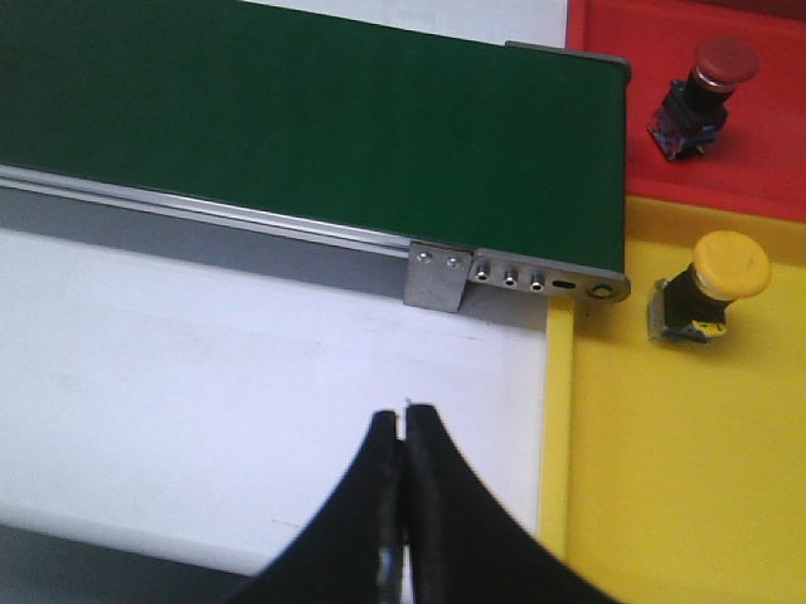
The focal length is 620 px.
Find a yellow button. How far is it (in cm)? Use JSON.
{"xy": [732, 264], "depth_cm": 31.3}
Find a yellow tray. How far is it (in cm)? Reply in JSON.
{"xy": [673, 490], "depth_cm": 33.1}
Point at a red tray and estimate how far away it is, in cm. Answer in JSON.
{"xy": [751, 173], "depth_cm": 43.6}
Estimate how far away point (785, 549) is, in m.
0.320
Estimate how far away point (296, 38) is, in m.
0.378
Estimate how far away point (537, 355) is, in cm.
36.6
